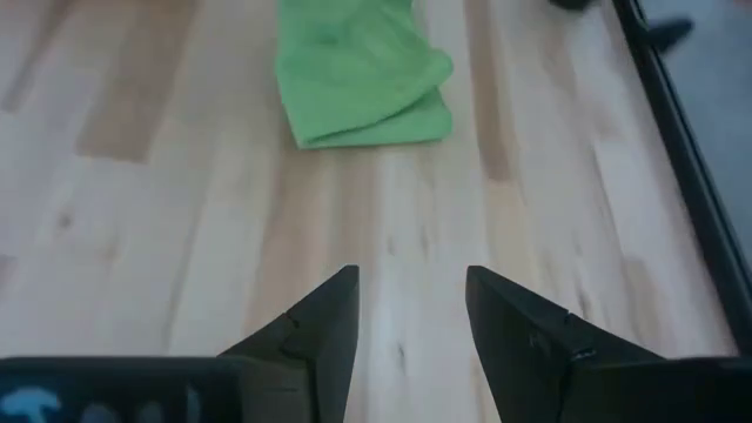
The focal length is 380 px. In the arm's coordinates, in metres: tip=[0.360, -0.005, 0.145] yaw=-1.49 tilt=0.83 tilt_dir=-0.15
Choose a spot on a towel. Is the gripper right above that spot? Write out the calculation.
Towel: at (358, 73)
Spot straight below the gripper: (334, 343)
Offset right in the picture ≈ 0.006 m
Offset up in the picture ≈ 0.214 m
Picture right, in the arm's axes = (cos(yaw), sin(yaw)) = (cos(-1.49), sin(-1.49)) = (0.081, -0.997)
Picture up, in the arm's axes = (-sin(yaw), cos(yaw)) = (0.997, 0.081)
Move = offset right * picture right + offset up * picture up = 0.006 * (0.081, -0.997) + 0.214 * (0.997, 0.081) = (0.214, 0.011) m
Target = tip + move = (0.360, -0.005) + (0.214, 0.011) = (0.574, 0.006) m
Length of the move = sqrt(0.214^2 + 0.011^2) = 0.214 m
Lined up (within 0.02 m)? 0.214 >= 0.02, so no
